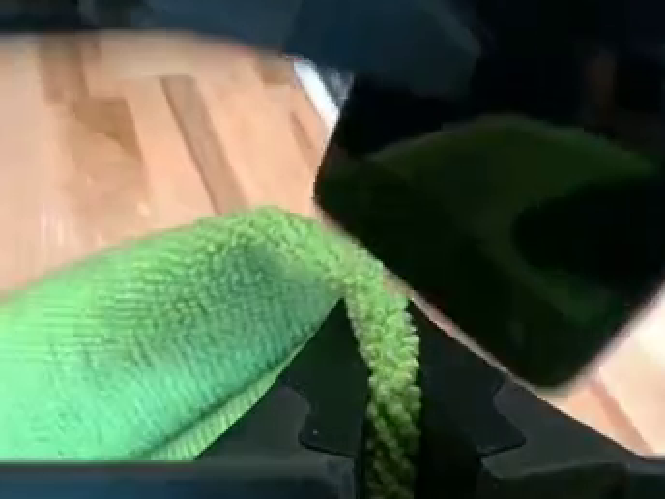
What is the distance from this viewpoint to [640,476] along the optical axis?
0.120 ft

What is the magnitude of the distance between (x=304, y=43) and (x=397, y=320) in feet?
0.202

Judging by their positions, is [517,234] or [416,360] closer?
[416,360]

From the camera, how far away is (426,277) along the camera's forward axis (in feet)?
0.429

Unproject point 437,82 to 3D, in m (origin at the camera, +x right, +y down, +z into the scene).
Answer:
(0.020, -0.031, 0.117)

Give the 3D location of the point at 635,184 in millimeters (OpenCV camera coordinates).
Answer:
(50, -11, 105)

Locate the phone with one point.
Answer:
(553, 231)

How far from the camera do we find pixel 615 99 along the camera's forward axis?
103 mm

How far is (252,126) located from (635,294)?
30.4 centimetres

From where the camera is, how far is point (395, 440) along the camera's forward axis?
0.249 ft

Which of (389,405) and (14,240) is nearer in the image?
(389,405)

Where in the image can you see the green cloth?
[118, 356]

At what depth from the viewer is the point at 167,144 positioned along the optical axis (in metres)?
0.357

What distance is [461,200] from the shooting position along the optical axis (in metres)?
0.122

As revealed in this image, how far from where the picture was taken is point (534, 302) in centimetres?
12.1

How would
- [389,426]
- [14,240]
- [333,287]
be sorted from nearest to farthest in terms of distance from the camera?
[389,426] < [333,287] < [14,240]

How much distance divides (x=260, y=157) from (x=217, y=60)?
10.0 cm

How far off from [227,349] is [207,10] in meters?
0.068

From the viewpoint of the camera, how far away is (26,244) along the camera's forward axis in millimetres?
289
